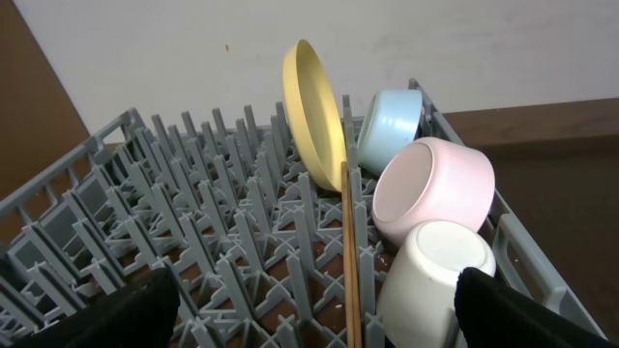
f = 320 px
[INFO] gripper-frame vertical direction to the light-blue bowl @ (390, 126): down
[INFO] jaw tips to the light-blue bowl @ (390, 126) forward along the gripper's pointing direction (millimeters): 255
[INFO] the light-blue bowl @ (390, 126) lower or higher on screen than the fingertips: higher
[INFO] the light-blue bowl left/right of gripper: right
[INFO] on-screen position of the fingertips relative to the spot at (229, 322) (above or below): above
